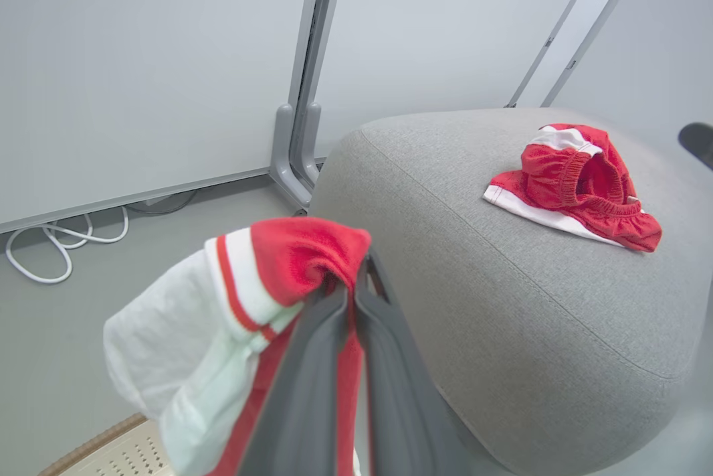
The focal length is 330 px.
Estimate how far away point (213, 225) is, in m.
0.727
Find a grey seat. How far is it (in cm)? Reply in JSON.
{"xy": [534, 302], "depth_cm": 34.7}
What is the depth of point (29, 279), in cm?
52.3
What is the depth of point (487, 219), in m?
0.397
